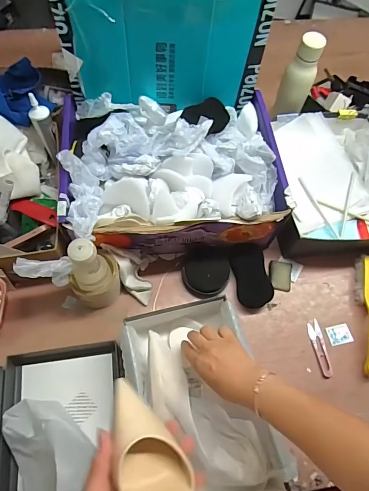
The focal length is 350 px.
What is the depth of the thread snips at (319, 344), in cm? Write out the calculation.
Edge pixels: (310, 323), (329, 378)
Physical size ≈ 11.1 cm
Size in pixels = sqrt((329 - 310)^2 + (378 - 323)^2) = 58 px
Depth = focal length * physical size / size in pixels = 350 * 11.1 / 58 = 67.0 cm
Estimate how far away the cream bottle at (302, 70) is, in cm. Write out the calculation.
Edge pixels: (317, 32), (283, 114)
Physical size ≈ 19.2 cm
Size in pixels = sqrt((317 - 283)^2 + (114 - 32)^2) = 89 px
Depth = focal length * physical size / size in pixels = 350 * 19.2 / 89 = 75.5 cm
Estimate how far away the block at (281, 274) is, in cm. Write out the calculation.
Edge pixels: (280, 261), (280, 291)
Physical size ≈ 6.1 cm
Size in pixels = 291 - 261 = 30 px
Depth = focal length * physical size / size in pixels = 350 * 6.1 / 30 = 71.2 cm
